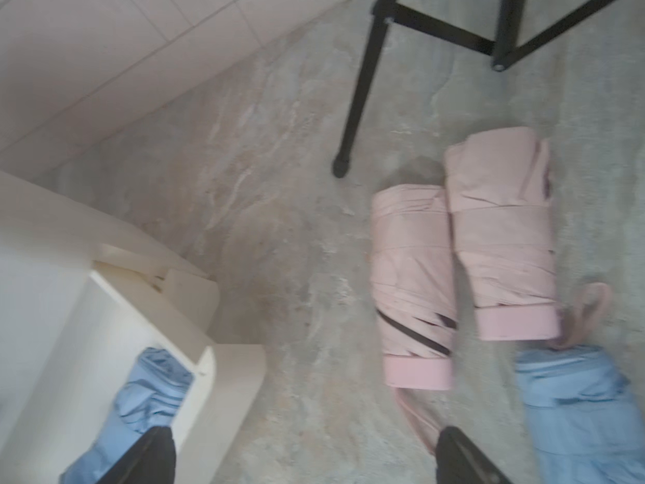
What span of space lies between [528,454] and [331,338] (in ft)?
0.565

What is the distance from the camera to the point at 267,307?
37.6cm

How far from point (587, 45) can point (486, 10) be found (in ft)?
0.332

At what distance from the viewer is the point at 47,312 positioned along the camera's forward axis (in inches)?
9.31

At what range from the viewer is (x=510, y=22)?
30.2cm

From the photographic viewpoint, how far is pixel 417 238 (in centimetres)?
32.8

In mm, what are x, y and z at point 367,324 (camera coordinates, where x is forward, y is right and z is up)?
(335, 41, -73)

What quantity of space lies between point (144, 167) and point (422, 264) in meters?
0.414

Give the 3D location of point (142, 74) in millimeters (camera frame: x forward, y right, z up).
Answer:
(455, -244, 211)

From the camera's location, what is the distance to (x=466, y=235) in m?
0.311

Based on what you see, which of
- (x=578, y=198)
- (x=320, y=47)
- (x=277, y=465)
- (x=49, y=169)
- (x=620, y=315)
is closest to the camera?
(x=620, y=315)

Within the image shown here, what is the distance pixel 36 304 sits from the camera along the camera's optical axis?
9.00 inches

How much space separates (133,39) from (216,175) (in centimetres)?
18.2

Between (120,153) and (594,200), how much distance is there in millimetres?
593

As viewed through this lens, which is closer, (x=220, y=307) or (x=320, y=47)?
(x=220, y=307)

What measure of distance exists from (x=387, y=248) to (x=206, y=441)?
0.216 meters

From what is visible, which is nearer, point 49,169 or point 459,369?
point 459,369

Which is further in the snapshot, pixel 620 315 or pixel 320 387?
pixel 320 387

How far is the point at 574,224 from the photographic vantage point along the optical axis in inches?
11.60

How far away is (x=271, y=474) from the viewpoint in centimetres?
33.5

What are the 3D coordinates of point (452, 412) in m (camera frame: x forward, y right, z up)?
(0.293, 0.105, -0.130)

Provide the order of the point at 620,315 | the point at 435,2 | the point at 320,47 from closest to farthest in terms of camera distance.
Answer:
the point at 620,315 < the point at 435,2 < the point at 320,47

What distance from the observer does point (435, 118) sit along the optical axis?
1.174 ft
